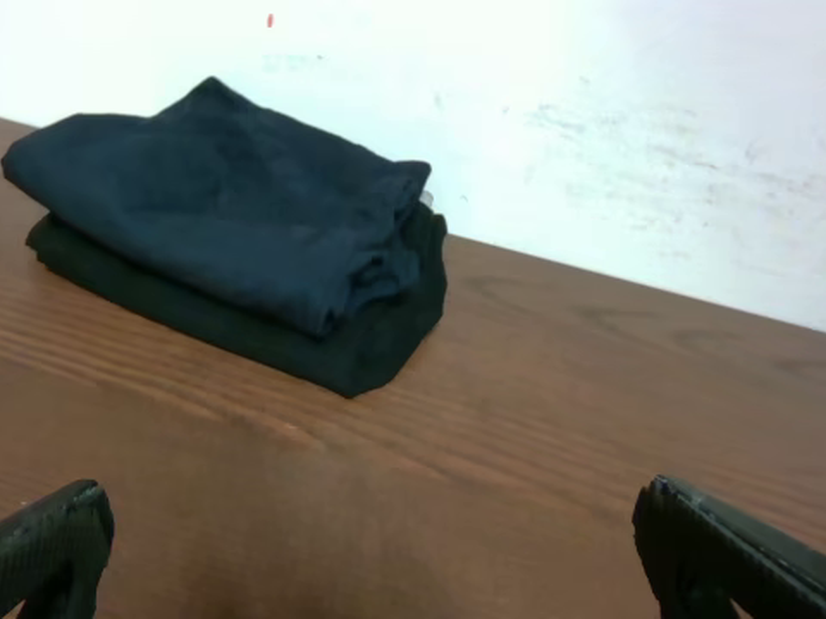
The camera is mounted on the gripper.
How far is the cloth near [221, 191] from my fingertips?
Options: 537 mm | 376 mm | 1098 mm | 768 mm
376 mm
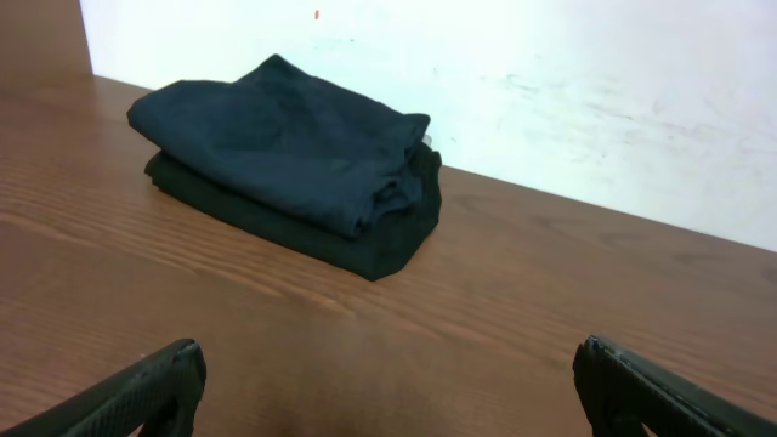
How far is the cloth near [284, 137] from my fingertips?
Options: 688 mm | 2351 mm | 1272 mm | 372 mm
372 mm
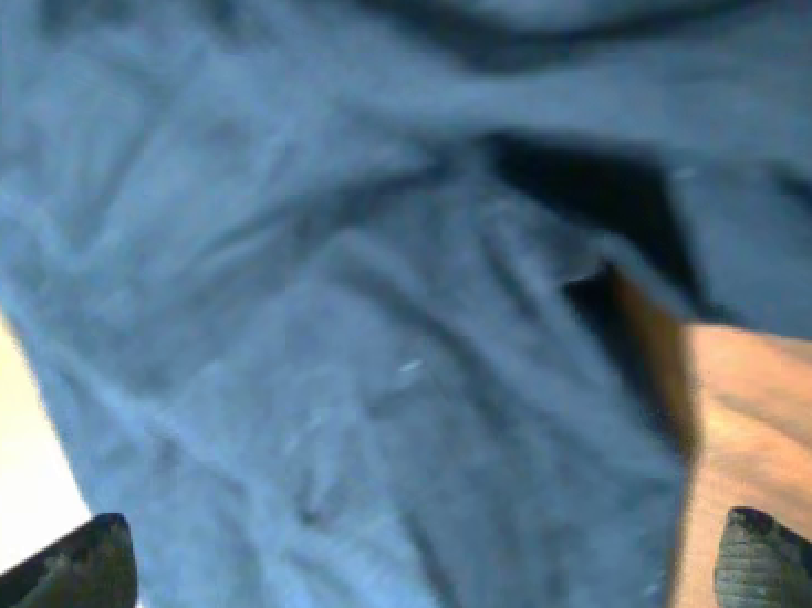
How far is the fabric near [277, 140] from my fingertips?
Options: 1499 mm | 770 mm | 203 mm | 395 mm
203 mm
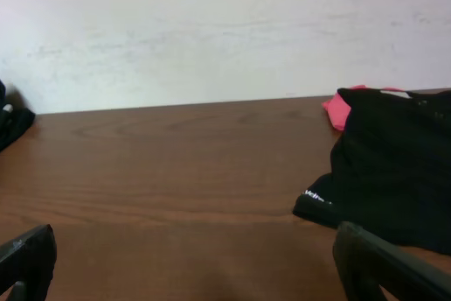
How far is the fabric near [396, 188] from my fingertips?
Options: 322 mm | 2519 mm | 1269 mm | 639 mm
322 mm
